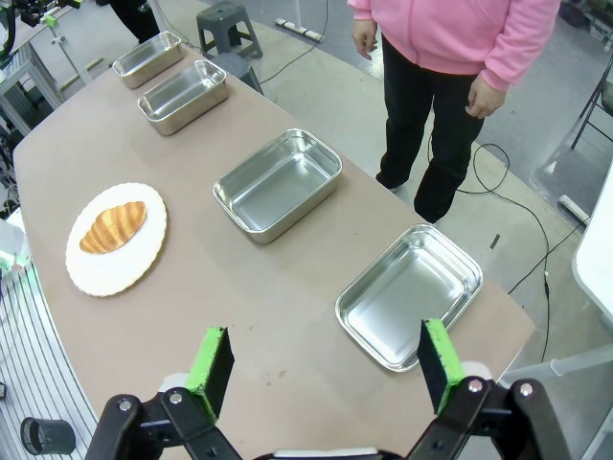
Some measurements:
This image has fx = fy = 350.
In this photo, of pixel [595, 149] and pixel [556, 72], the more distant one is pixel [556, 72].
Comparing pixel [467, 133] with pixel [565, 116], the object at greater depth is pixel [565, 116].
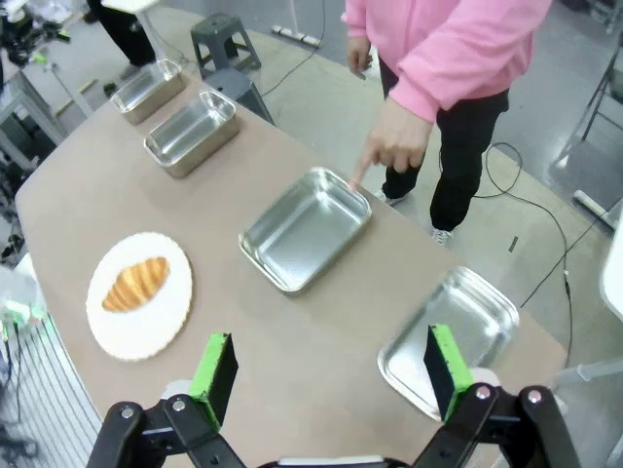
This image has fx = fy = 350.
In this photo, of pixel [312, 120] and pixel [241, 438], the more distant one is pixel [312, 120].
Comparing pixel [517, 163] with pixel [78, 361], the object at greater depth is pixel [517, 163].
